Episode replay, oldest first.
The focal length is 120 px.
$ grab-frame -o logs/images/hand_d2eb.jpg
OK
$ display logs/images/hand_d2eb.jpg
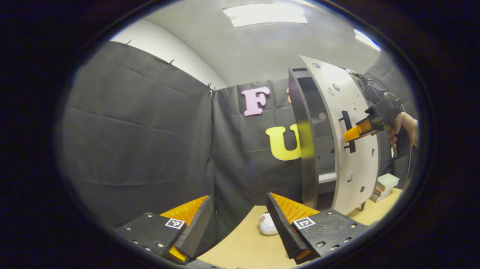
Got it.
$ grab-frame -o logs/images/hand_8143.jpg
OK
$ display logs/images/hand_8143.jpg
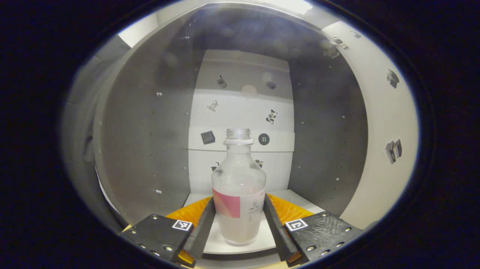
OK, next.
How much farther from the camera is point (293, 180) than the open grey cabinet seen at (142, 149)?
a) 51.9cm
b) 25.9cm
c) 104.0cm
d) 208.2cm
b) 25.9cm
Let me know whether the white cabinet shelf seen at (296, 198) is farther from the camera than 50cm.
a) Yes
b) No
b) No
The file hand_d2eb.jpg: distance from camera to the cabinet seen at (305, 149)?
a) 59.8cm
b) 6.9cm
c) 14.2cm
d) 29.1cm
a) 59.8cm
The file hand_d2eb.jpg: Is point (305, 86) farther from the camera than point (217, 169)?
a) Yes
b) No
b) No
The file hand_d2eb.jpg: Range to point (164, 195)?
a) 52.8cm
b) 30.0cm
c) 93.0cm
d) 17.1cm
a) 52.8cm
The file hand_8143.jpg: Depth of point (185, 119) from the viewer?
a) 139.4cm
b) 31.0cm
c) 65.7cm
b) 31.0cm
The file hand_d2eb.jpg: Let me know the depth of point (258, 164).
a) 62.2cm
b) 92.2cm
b) 92.2cm
